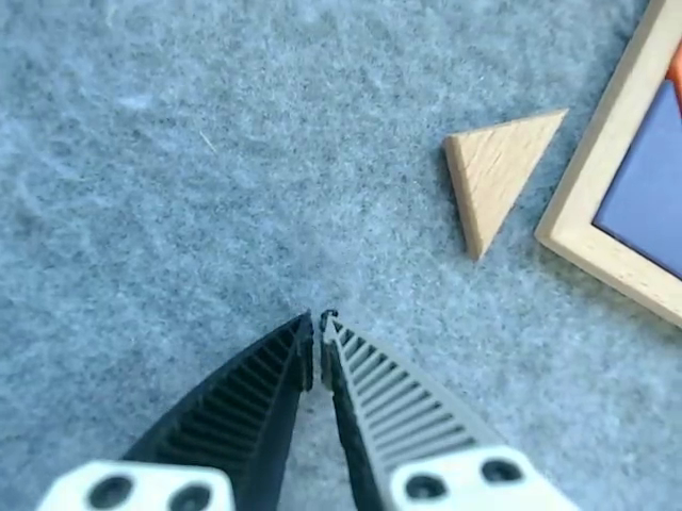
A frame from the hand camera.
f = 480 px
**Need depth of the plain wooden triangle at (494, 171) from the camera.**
I'd estimate 5.0 inches.

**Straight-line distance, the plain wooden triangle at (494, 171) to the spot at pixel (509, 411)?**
Approximately 2.7 inches.

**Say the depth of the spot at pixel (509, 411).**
Its depth is about 5.4 inches.

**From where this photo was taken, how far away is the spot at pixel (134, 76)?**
It's about 4.8 inches away.

